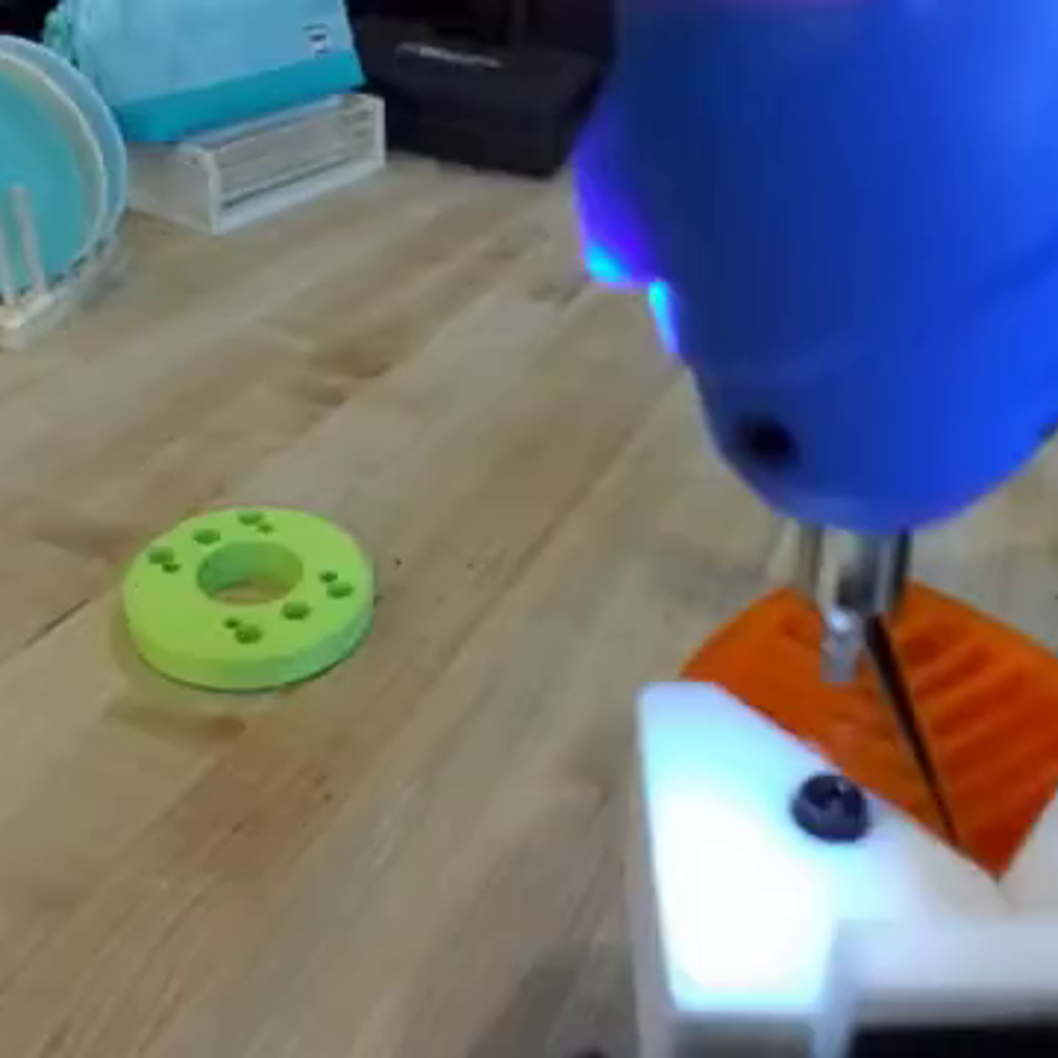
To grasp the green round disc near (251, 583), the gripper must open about 3.4in.
